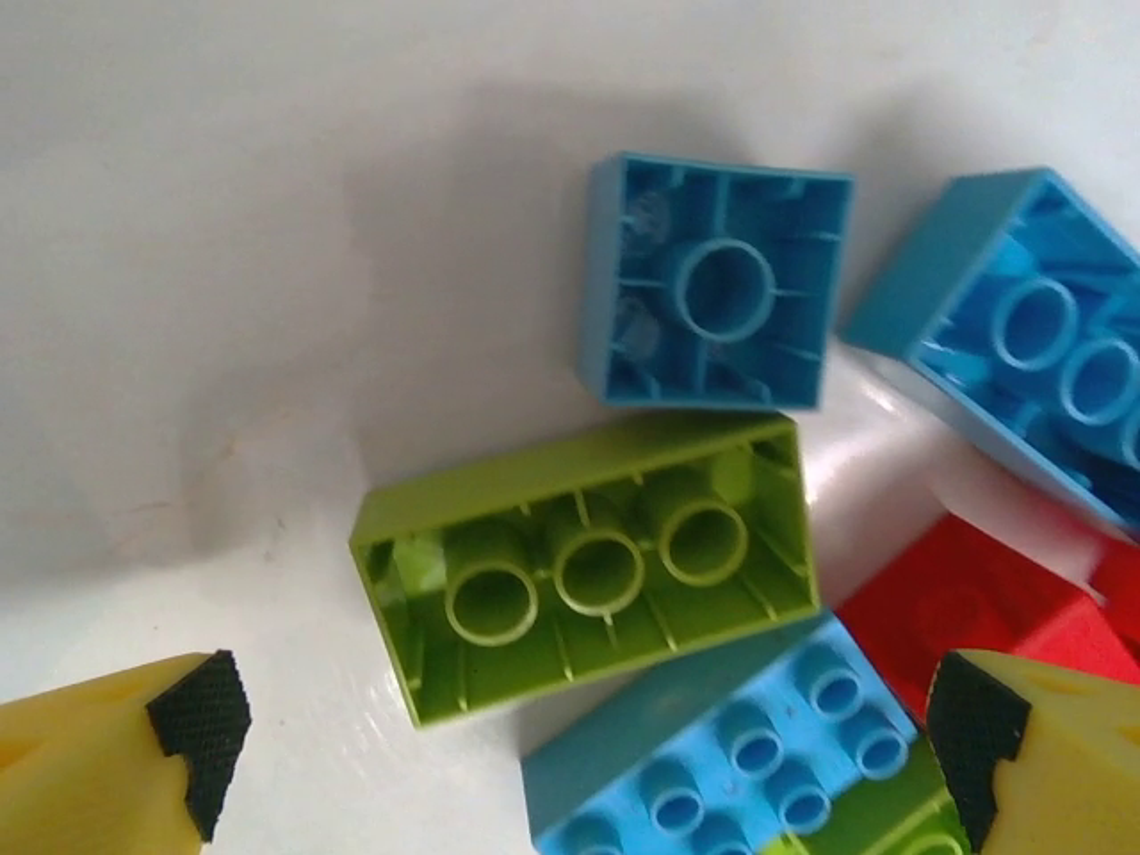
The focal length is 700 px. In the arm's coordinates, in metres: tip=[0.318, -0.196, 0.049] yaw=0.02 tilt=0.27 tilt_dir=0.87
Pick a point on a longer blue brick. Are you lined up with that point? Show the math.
Longer blue brick: pixel (1035, 341)
Going straight down, the gripper lands at: (565, 632)
Gap right in the image ≈ 0.072 m
Gap up in the image ≈ 0.042 m
Image right, in the arm's axes = (cos(yaw), sin(yaw)) = (cos(0.02), sin(0.02)) = (1.000, 0.020)
Image up, in the arm's axes = (-sin(yaw), cos(yaw)) = (-0.020, 1.000)
Move = gap right × image right + gap up × image up = 0.072 × (1.000, 0.020) + 0.042 × (-0.020, 1.000) = (0.071, 0.043) m
New position = tip + move = (0.318, -0.196) + (0.071, 0.043) = (0.389, -0.153) m
Length of the move = √(0.071² + 0.043²) = 0.083 m
Lined up (within 0.02 m)? 0.083 ≥ 0.02, so no
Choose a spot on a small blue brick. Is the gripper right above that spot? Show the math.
Small blue brick: pixel (716, 285)
Going straight down, the gripper lands at: (565, 632)
Gap right in the image ≈ 0.023 m
Gap up in the image ≈ 0.051 m
Image right, in the arm's axes = (cos(yaw), sin(yaw)) = (cos(0.02), sin(0.02)) = (1.000, 0.020)
Image up, in the arm's axes = (-sin(yaw), cos(yaw)) = (-0.020, 1.000)
Move = gap right × image right + gap up × image up = 0.023 × (1.000, 0.020) + 0.051 × (-0.020, 1.000) = (0.022, 0.051) m
New position = tip + move = (0.318, -0.196) + (0.022, 0.051) = (0.340, -0.145) m
Length of the move = √(0.022² + 0.051²) = 0.056 m
Lined up (within 0.02 m)? 0.056 ≥ 0.02, so no
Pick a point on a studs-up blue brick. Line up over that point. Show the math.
Studs-up blue brick: pixel (729, 749)
Going straight down, the gripper lands at: (565, 632)
Gap right in the image ≈ 0.026 m
Gap up in the image ≈ -0.022 m
Image right, in the arm's axes = (cos(yaw), sin(yaw)) = (cos(0.02), sin(0.02)) = (1.000, 0.020)
Image up, in the arm's axes = (-sin(yaw), cos(yaw)) = (-0.020, 1.000)
Move = gap right × image right + gap up × image up = 0.026 × (1.000, 0.020) + (-0.022) × (-0.020, 1.000) = (0.026, -0.021) m
New position = tip + move = (0.318, -0.196) + (0.026, -0.021) = (0.344, -0.217) m
Length of the move = √(0.026² + (-0.021)²) = 0.033 m
Lined up to begin with (within 0.02 m)? 0.033 ≥ 0.02, so no
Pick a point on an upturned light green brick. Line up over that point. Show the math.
Upturned light green brick: pixel (590, 561)
Going straight down, the gripper lands at: (565, 632)
Gap right in the image ≈ 0.005 m
Gap up in the image ≈ 0.010 m
Image right, in the arm's axes = (cos(yaw), sin(yaw)) = (cos(0.02), sin(0.02)) = (1.000, 0.020)
Image up, in the arm's axes = (-sin(yaw), cos(yaw)) = (-0.020, 1.000)
Move = gap right × image right + gap up × image up = 0.005 × (1.000, 0.020) + 0.010 × (-0.020, 1.000) = (0.005, 0.010) m
New position = tip + move = (0.318, -0.196) + (0.005, 0.010) = (0.323, -0.186) m
Length of the move = √(0.005² + 0.010²) = 0.011 m
Lined up to begin with (within 0.02 m)? 0.011 < 0.02, so yes
